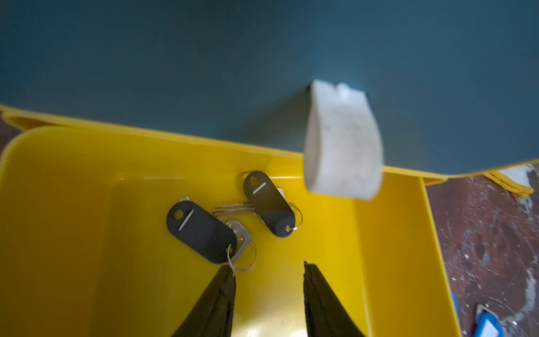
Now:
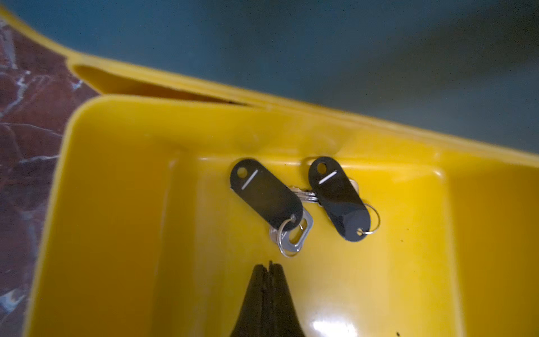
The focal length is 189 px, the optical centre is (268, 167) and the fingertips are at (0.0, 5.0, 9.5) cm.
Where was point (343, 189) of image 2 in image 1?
[273, 198]
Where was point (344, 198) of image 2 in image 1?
[274, 207]
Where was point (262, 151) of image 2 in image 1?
[199, 170]
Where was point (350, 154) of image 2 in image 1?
[277, 167]
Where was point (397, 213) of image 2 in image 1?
[315, 211]
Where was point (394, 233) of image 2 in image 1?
[314, 227]
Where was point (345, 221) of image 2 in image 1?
[275, 224]
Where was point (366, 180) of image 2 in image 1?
[291, 186]
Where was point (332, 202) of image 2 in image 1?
[265, 211]
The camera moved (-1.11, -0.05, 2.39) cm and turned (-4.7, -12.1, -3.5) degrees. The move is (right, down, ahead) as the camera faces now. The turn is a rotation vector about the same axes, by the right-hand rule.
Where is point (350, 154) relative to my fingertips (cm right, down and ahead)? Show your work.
Match in image 1: (277, 167)
Lens distortion: small
Without the rotation = (277, 167) rotated by (4.7, 12.1, 3.5) degrees = (319, 153)
Parallax in x = 319 - 350 = -31 px
Pixels from centre = 319 - 268 = 51 px
Depth = (focal length * move right - pixels from centre * move ahead) / parallax = (189 * (-1.11) - 51 * 2.39) / (-31) = (-209.79 - 121.89) / (-31) = -331.68 / (-31) = 10.7 cm
Right of the camera = (x - centre x) * depth / focal length = (350 - 268) * 10.7 / 189 = 4.6 cm
Down from the camera = (y - centre y) * depth / focal length = (154 - 167) * 10.7 / 189 = -0.7 cm
Offset = (right, down, depth) - fingertips = (4.6, -0.7, 10.7) - (0.0, 5.0, 9.5) = (4.6, -5.7, 1.2) cm
If I closed now, would that point be between the fingertips? no
